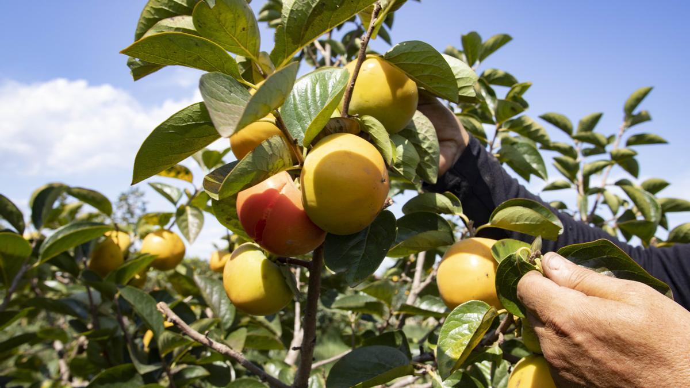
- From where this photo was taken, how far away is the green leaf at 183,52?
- 0.427 m
